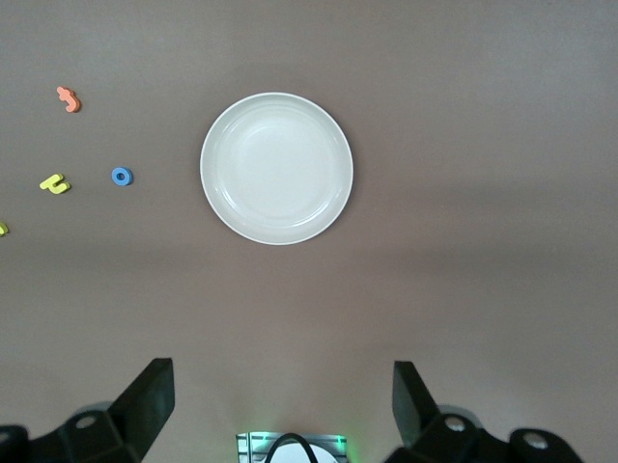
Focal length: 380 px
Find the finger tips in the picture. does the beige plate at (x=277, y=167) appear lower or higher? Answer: Higher
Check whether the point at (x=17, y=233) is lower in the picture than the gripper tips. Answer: No
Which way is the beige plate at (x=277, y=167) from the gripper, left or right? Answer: Left
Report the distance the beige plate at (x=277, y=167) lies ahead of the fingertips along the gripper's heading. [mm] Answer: 353 mm
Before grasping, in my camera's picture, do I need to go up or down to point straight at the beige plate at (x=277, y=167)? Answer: Up
